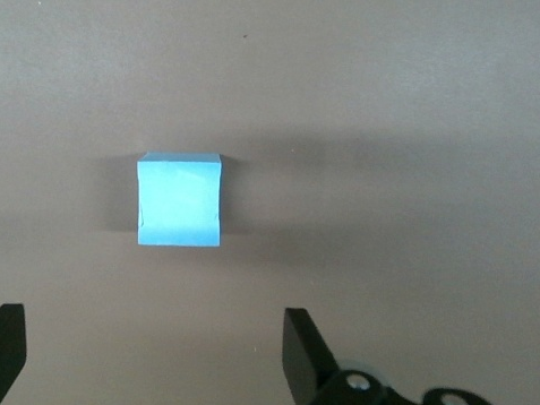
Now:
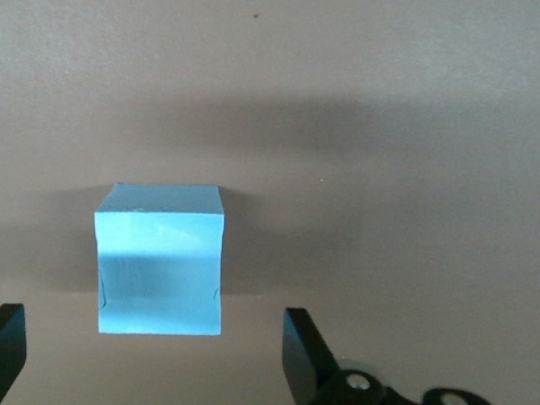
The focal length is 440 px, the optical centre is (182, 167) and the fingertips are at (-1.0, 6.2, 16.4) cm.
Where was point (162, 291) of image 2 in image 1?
[180, 216]
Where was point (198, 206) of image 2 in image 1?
[204, 159]
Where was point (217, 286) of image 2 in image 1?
[217, 212]
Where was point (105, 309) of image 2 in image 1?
[143, 228]
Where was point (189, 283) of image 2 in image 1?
[198, 210]
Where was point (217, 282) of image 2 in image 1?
[217, 209]
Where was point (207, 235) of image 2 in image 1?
[210, 176]
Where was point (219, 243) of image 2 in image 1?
[217, 182]
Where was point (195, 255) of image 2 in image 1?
[202, 190]
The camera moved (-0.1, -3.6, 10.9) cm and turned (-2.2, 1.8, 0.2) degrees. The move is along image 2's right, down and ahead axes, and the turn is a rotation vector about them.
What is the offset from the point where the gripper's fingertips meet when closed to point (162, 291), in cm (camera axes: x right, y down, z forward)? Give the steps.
Match in image 1: (180, 216)
Lens distortion: small
Corrected for the turn = (180, 216) rotated by (2.2, -1.8, -0.2) degrees = (166, 199)
Disparity in y = 199 - 291 = -92 px
Pixels from centre = 199 - 167 = 32 px
Depth = (focal length · move down - pixels from centre · move ahead) / disparity = (440 · (-3.6) - 32 · 10.9) / (-92) = (-1584 - 348.8) / (-92) = -1932.8 / (-92) = 21.0 cm
Right of the camera = (x - centre x) · depth / focal length = (162 - 182) · 21.0 / 440 = -1.0 cm
Down from the camera = (y - centre y) · depth / focal length = (291 - 167) · 21.0 / 440 = 5.9 cm
Offset = (right, down, depth) - fingertips = (-1.0, 5.9, 21.0) - (-1.0, 6.2, 16.4) = (0.0, -0.3, 4.6) cm
If I closed now, would that point be between the fingertips? no
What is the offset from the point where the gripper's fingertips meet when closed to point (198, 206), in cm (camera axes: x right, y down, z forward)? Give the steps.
Match in image 1: (204, 159)
Lens distortion: small
Corrected for the turn = (204, 159) rotated by (2.2, -1.8, -0.2) degrees = (190, 142)
Disparity in y = 142 - 206 = -64 px
Pixels from centre = 142 - 167 = -25 px
Depth = (focal length · move down - pixels from centre · move ahead) / disparity = (440 · (-3.6) - (-25) · 10.9) / (-64) = (-1584 - (-272.5)) / (-64) = -1311.5 / (-64) = 20.5 cm
Right of the camera = (x - centre x) · depth / focal length = (198 - 182) · 20.5 / 440 = 0.7 cm
Down from the camera = (y - centre y) · depth / focal length = (206 - 167) · 20.5 / 440 = 1.8 cm
Offset = (right, down, depth) - fingertips = (0.7, 1.8, 20.5) - (-1.0, 6.2, 16.4) = (1.7, -4.4, 4.1) cm
If I closed now, would that point be between the fingertips? no
